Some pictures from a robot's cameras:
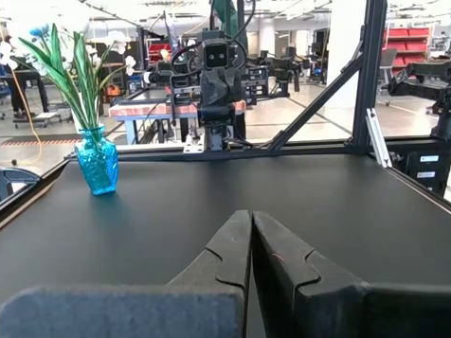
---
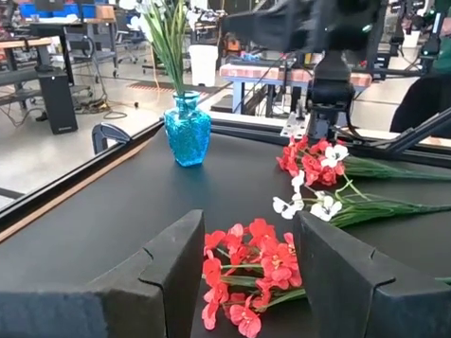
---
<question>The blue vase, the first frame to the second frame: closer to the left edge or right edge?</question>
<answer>Right edge</answer>
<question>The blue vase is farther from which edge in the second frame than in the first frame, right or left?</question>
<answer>Left</answer>
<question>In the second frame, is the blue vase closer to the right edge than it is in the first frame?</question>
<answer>Yes</answer>
